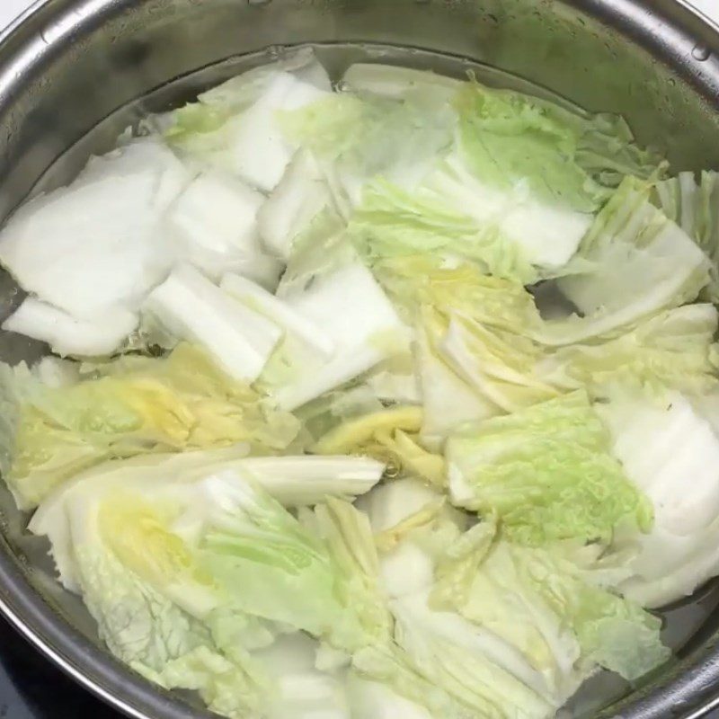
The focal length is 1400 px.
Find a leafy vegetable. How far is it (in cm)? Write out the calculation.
Pixel: (545, 474)
Opposite edges: (448, 448), (647, 503)
Size in the image = sqrt((647 - 448)**2 + (503 - 448)**2) = 206 px
True size ~ 7.0 cm
Depth = focal length * true size / size in the image = 1400 * 7.0 / 206 = 47.6 cm
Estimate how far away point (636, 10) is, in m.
0.498
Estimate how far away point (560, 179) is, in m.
0.526
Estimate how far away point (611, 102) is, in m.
0.540
